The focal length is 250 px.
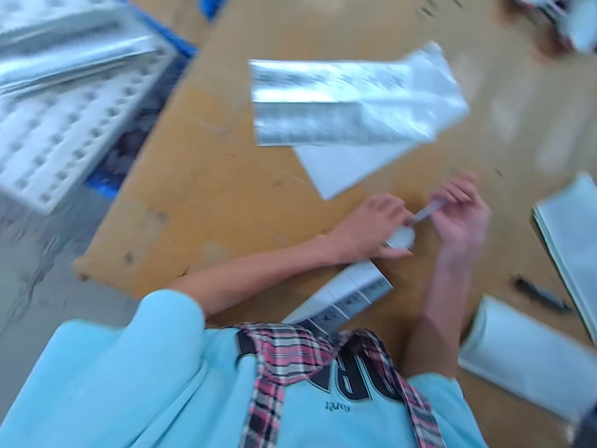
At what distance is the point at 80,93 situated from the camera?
0.654 m

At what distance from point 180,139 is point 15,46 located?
0.672 m

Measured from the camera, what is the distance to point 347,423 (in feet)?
0.783

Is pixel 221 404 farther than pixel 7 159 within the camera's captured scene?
No

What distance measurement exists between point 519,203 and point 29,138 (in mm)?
1115

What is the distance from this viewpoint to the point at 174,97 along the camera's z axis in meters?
0.365

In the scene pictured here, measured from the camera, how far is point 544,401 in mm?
468

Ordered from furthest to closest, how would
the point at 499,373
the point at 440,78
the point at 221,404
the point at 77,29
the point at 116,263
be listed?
the point at 77,29 > the point at 499,373 > the point at 440,78 > the point at 116,263 > the point at 221,404

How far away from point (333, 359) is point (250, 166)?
0.950ft

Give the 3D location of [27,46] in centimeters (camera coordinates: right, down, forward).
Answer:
(-67.4, -44.3, 63.0)

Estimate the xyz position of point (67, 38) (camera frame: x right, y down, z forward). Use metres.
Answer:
(-0.577, -0.464, 0.632)

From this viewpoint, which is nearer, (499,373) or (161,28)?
(499,373)

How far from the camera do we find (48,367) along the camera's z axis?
215 mm

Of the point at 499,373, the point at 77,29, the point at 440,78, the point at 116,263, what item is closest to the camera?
the point at 116,263

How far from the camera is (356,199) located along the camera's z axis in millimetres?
411

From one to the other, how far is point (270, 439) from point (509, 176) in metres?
0.519

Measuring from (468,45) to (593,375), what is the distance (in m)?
0.648

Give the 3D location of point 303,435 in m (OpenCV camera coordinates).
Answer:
(0.004, 0.174, 0.208)

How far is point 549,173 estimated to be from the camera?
1.756ft

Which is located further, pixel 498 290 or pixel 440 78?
pixel 498 290

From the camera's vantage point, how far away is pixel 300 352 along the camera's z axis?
26.3cm

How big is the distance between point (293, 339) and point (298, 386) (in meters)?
0.050

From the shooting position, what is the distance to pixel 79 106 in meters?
0.655
